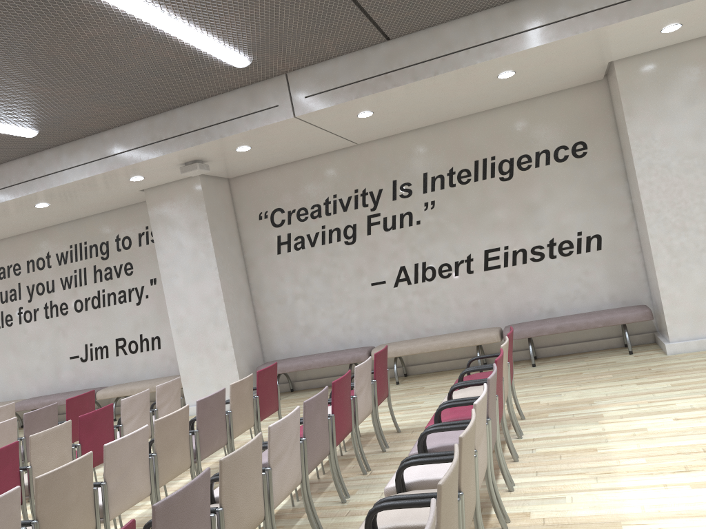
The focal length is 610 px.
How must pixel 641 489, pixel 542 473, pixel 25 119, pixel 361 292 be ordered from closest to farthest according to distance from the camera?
pixel 641 489
pixel 542 473
pixel 25 119
pixel 361 292

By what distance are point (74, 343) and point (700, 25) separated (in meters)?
10.5

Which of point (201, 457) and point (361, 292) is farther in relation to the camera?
point (361, 292)

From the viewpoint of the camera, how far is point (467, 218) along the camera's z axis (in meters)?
8.67

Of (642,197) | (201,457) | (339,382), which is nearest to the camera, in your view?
(339,382)

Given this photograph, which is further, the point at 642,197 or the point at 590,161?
the point at 590,161

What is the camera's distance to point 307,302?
9.51 metres

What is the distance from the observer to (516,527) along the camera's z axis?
3644 millimetres

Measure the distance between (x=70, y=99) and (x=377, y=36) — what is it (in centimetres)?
325

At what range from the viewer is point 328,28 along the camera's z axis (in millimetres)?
5832

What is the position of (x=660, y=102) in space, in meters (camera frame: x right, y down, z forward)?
(3.56, -1.88, 7.07)

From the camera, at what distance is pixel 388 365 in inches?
361

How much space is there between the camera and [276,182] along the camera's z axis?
9560mm

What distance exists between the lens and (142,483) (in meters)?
4.34

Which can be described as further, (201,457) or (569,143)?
(569,143)

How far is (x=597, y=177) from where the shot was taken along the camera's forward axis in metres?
8.11

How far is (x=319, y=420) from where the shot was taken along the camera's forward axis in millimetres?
4333

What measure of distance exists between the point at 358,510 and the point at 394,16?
4.41 m

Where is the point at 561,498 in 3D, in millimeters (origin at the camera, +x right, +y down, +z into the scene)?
(1339, 1499, 3925)

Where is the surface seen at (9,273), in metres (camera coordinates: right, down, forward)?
(-6.37, 0.16, 11.36)

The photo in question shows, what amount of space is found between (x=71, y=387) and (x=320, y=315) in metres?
5.08

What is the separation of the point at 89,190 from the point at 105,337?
3253 mm

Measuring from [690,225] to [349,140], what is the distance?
4.48 metres
